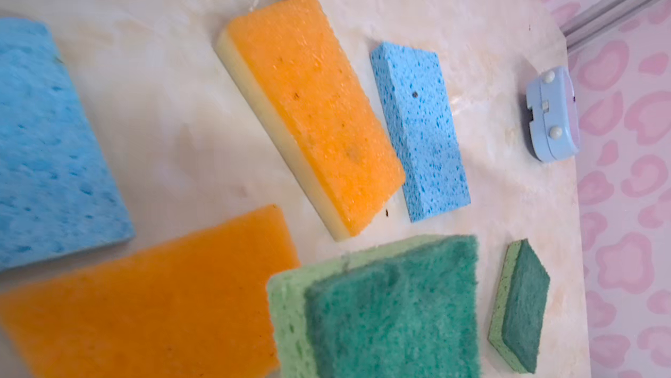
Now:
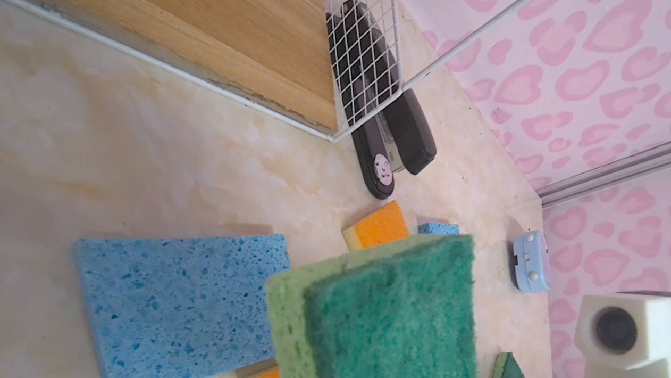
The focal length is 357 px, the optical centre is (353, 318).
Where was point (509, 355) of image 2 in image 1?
[524, 244]
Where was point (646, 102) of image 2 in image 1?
out of view
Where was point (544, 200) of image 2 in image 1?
[571, 41]
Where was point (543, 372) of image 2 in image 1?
[571, 265]
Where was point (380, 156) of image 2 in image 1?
out of view
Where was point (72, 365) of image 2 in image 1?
out of view
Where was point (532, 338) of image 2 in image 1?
[556, 224]
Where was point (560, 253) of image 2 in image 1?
[592, 110]
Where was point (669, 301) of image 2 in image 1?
moved
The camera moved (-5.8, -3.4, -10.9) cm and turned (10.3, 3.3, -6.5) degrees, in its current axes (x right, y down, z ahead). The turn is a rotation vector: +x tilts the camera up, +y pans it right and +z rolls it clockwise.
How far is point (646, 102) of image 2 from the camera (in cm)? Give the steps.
Same point in image 1: out of view, so can't triangulate
Estimated depth ≈ 58.3 cm
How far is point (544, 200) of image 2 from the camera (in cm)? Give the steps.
Same point in image 1: (571, 41)
Lens distortion: small, but non-square pixels can throw off triangulation
Estimated depth ≈ 79.8 cm
